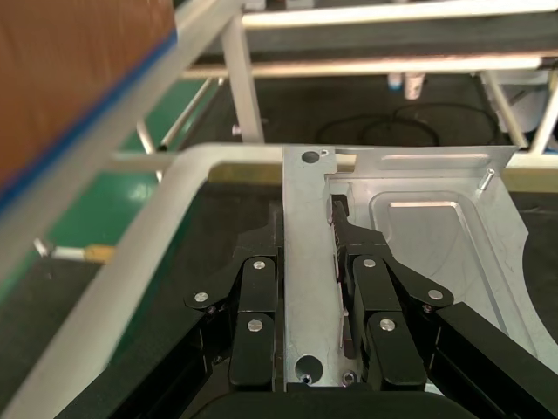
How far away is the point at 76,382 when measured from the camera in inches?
13.83

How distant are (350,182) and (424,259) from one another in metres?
0.056

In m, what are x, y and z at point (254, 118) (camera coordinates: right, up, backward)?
(-0.041, 0.151, -0.630)

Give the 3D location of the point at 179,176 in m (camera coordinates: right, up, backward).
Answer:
(-0.149, 0.049, -0.570)

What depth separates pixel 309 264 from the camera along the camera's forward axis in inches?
5.70

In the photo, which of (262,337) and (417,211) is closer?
(262,337)

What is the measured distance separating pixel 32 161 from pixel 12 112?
25mm

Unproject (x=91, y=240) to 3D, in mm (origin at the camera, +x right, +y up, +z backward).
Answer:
(-558, -93, -1135)

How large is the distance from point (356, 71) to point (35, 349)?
3.136ft

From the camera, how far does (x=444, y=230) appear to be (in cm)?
19.3

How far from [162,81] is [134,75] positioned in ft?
0.366

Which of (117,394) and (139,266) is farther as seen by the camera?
(139,266)

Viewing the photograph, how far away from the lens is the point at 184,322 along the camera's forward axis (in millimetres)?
99

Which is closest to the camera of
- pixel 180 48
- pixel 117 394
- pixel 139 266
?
pixel 117 394

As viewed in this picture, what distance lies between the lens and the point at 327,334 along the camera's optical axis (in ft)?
0.411

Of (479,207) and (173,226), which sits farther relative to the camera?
(173,226)

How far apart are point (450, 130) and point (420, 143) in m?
0.126

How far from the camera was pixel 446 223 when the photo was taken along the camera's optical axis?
19.4 cm

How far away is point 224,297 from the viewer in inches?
4.31

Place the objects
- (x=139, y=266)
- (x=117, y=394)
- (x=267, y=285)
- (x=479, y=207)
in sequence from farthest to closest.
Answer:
(x=139, y=266) → (x=479, y=207) → (x=267, y=285) → (x=117, y=394)

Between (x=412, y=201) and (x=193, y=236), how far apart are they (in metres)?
0.275

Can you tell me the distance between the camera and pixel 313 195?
0.169 metres

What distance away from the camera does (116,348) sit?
1.219ft
